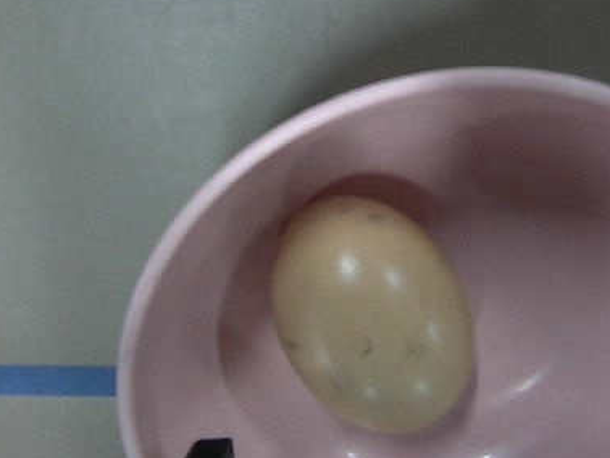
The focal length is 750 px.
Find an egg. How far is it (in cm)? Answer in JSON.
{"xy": [370, 310], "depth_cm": 15.8}
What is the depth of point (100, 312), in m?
0.197
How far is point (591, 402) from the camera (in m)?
0.188
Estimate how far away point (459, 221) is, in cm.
18.3
